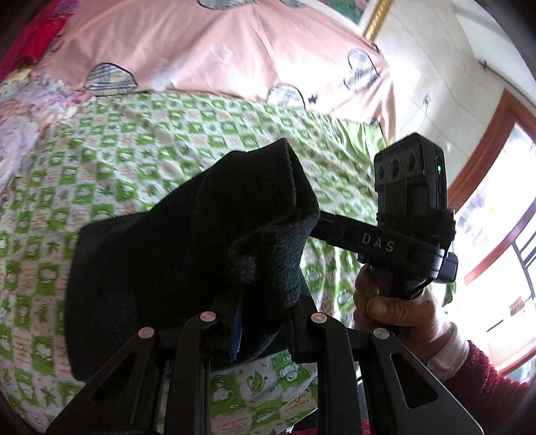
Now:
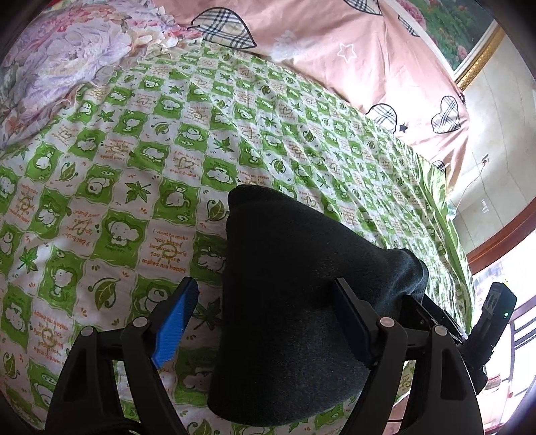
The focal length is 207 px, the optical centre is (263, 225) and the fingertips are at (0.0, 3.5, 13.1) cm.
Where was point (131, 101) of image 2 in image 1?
[44, 180]
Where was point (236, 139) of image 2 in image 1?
[113, 183]
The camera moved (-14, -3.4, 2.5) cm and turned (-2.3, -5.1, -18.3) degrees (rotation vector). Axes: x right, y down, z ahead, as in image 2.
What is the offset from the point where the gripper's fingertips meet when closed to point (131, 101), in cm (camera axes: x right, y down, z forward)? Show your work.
In image 1: (44, 180)
Lens distortion: too large to triangulate
Depth ≈ 19.3 cm
Right of the camera ≈ -17.3 cm
Down from the camera ≈ -16.2 cm
Offset = (right, down, depth) − fingertips = (-17.3, -16.2, 19.3) − (0.0, 3.5, 13.1) = (-17.3, -19.7, 6.2) cm
Would the fingertips close on that exact spot? no
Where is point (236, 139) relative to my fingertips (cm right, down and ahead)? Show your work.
In image 1: (113, 183)
Lens distortion: too large to triangulate
Depth ≈ 24.1 cm
Right of the camera ≈ -3.3 cm
Down from the camera ≈ -10.7 cm
Offset = (right, down, depth) − fingertips = (-3.3, -10.7, 24.1) − (0.0, 3.5, 13.1) = (-3.3, -14.2, 11.0) cm
Would the fingertips close on that exact spot? no
